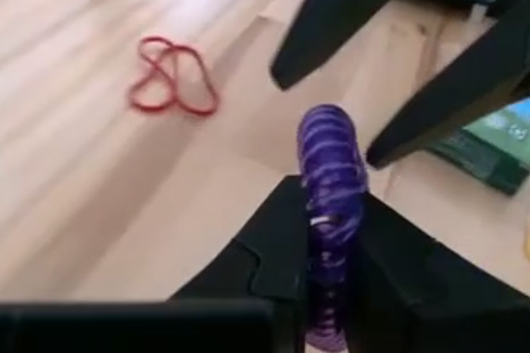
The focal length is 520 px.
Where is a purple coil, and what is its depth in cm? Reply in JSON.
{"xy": [334, 173], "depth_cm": 9.5}
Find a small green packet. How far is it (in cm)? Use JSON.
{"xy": [497, 147], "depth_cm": 29.2}
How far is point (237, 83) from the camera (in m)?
0.35
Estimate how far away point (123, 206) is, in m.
0.26
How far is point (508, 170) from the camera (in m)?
0.29
